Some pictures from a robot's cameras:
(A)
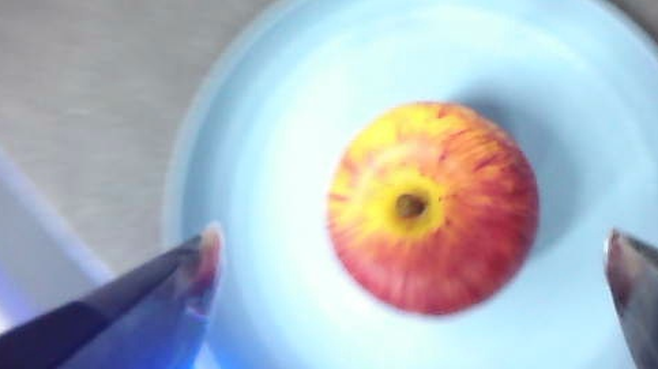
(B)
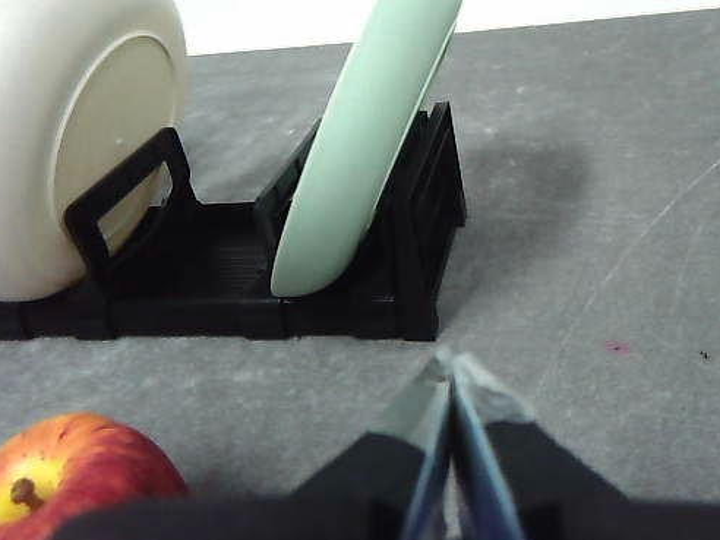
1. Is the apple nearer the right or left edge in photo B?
Left
